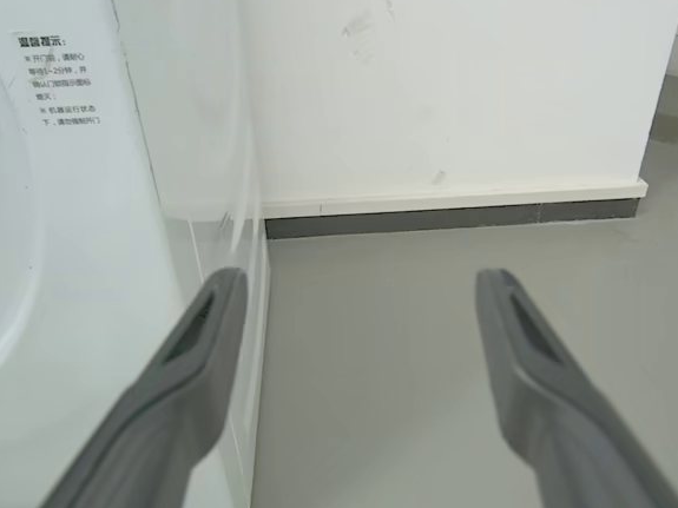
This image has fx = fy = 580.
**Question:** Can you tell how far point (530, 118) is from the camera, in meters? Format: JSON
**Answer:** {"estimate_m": 0.955}

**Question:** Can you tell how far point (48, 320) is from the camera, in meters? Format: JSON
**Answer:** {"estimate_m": 0.388}

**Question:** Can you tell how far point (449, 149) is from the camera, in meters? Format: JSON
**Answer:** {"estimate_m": 0.981}

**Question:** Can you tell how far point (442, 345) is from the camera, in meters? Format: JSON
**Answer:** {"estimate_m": 0.828}

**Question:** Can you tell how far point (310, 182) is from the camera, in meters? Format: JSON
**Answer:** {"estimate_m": 1.015}

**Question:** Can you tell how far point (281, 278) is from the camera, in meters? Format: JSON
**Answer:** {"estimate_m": 0.988}

